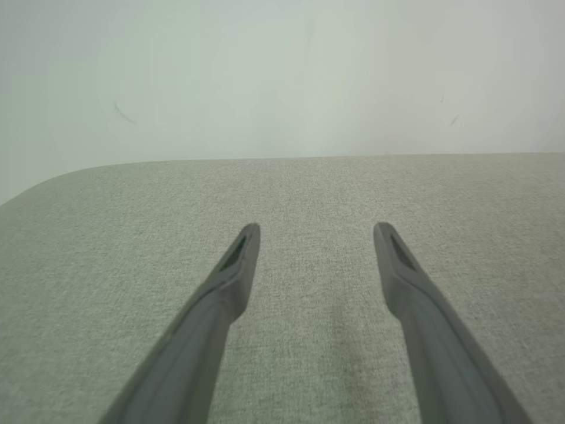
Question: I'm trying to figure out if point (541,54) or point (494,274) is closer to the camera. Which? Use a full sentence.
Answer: Of the two, point (541,54) and point (494,274), the one nearest the camera is point (494,274).

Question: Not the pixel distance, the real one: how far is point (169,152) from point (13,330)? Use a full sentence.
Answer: As the crow flies, point (169,152) to point (13,330) is 38.4 cm.

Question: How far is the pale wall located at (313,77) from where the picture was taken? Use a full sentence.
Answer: Judging by eye, the pale wall located at (313,77) is 44.2 cm from the camera.

